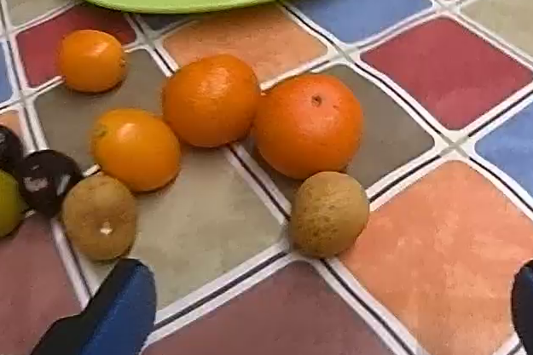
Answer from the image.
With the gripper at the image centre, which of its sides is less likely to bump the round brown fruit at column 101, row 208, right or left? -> right
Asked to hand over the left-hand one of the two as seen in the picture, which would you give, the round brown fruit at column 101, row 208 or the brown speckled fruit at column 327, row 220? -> the round brown fruit
